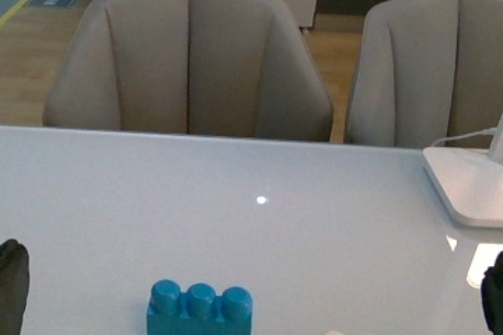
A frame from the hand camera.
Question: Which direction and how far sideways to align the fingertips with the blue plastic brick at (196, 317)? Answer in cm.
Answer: left by 1.4 cm

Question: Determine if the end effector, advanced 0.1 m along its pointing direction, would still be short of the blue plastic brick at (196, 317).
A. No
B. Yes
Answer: B. Yes

